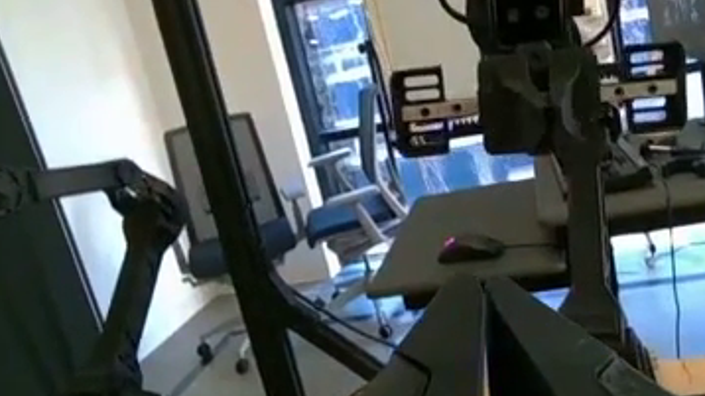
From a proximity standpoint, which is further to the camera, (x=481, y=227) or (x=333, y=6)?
(x=333, y=6)

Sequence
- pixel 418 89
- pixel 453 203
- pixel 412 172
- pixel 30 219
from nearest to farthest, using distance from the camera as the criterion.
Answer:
pixel 418 89 → pixel 453 203 → pixel 30 219 → pixel 412 172

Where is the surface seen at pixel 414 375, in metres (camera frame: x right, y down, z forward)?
(0.007, 0.019, 0.069)

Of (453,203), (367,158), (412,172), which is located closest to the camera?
(453,203)

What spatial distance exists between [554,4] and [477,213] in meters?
1.05

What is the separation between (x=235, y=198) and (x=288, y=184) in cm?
298.4

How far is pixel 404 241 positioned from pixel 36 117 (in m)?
2.22

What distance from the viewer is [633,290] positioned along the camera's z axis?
9.049ft

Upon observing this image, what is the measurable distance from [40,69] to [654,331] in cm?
287.5

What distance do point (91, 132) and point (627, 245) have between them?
2.74 meters

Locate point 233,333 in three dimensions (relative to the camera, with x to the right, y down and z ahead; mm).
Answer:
(-633, 738, 3601)

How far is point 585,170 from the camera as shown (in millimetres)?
713

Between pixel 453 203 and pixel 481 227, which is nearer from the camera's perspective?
pixel 481 227

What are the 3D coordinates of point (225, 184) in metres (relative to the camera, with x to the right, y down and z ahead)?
(-0.132, -0.015, 0.701)

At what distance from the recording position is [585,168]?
71.3 cm

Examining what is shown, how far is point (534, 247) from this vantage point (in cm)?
113.8

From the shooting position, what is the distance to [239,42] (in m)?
3.65

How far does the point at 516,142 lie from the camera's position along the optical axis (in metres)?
0.37

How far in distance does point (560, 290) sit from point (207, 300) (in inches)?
127.79

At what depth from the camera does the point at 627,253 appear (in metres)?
3.12

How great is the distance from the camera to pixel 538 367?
0.230 feet

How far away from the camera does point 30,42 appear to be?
9.940 ft

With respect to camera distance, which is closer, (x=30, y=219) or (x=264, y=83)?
(x=30, y=219)
